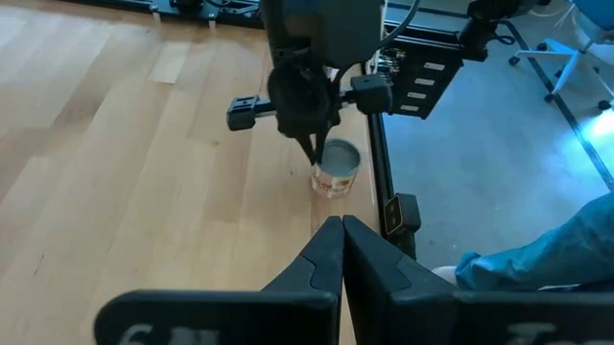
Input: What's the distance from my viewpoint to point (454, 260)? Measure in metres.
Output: ~1.34 metres
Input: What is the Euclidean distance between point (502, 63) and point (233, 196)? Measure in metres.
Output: ~2.58 metres
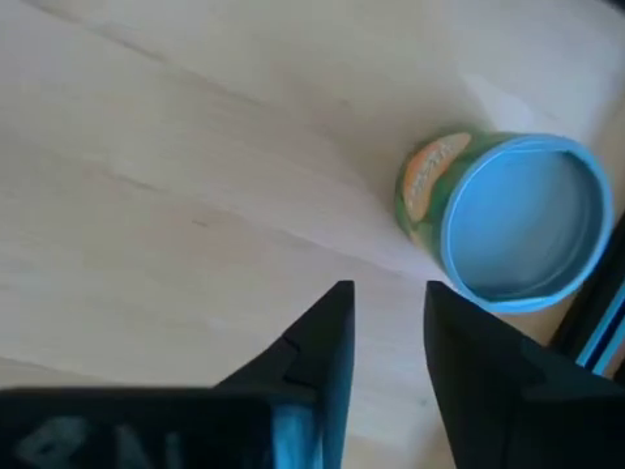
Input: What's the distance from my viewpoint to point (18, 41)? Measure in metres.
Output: ~0.16 metres
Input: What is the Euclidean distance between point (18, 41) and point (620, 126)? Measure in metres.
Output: ~0.26 metres
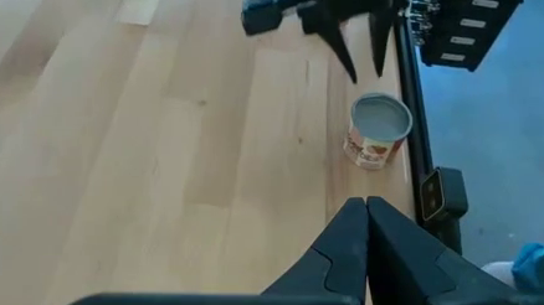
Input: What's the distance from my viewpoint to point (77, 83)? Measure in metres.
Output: ~0.49 metres
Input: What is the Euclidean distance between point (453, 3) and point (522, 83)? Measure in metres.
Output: ~1.31 metres
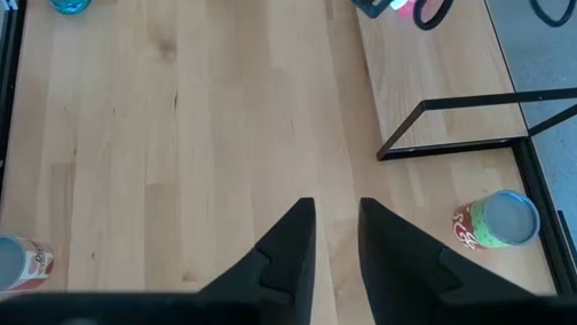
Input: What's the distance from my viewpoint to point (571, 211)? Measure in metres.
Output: ~1.38 metres
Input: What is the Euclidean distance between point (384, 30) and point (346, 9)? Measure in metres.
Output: ~0.09 metres
